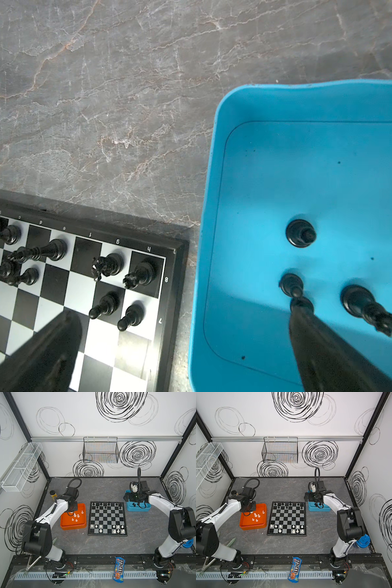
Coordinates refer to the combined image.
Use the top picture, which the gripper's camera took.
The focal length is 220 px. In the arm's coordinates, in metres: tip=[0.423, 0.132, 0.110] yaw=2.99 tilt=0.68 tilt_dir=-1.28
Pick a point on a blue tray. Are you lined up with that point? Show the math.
Blue tray: pixel (352, 102)
Going straight down, the gripper lands at: (204, 290)
Offset right in the image ≈ 0.092 m
Offset up in the image ≈ 0.108 m
Image right, in the arm's axes = (cos(yaw), sin(yaw)) = (cos(2.99), sin(2.99)) = (-0.989, 0.151)
Image up, in the arm's axes = (-sin(yaw), cos(yaw)) = (-0.151, -0.989)
Move = offset right · image right + offset up · image up = 0.092 · (-0.989, 0.151) + 0.108 · (-0.151, -0.989) = (-0.107, -0.093) m
New position = tip + move = (0.423, 0.132) + (-0.107, -0.093) = (0.316, 0.039) m
Distance to move = √((-0.107)² + (-0.093)²) = 0.142 m
Lined up (within 0.02 m)? 0.142 ≥ 0.02, so no
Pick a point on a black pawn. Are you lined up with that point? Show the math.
Black pawn: pixel (290, 285)
Going straight down, the gripper lands at: (204, 290)
Offset right in the image ≈ 0.054 m
Offset up in the image ≈ -0.003 m
Image right, in the arm's axes = (cos(yaw), sin(yaw)) = (cos(2.99), sin(2.99)) = (-0.989, 0.151)
Image up, in the arm's axes = (-sin(yaw), cos(yaw)) = (-0.151, -0.989)
Move = offset right · image right + offset up · image up = 0.054 · (-0.989, 0.151) + (-0.003) · (-0.151, -0.989) = (-0.053, 0.011) m
New position = tip + move = (0.423, 0.132) + (-0.053, 0.011) = (0.370, 0.143) m
Distance to move = √((-0.053)² + 0.011²) = 0.054 m
Lined up (within 0.02 m)? 0.054 ≥ 0.02, so no
